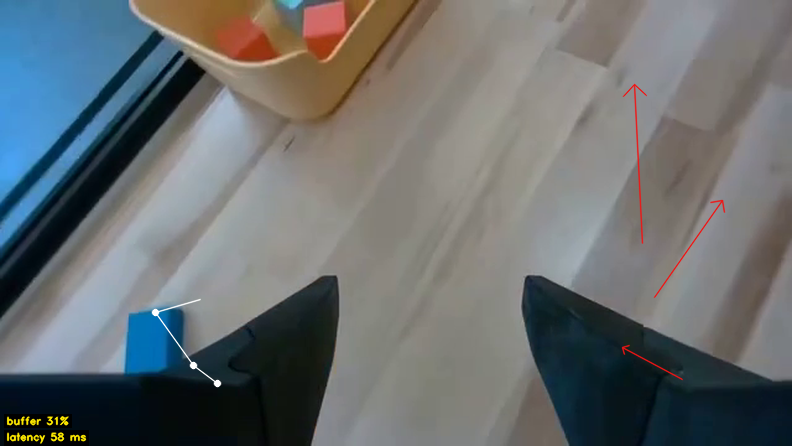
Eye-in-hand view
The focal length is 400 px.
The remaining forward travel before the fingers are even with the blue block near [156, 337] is 0.111 metres.
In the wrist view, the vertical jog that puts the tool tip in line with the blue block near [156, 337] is 0.093 metres down.
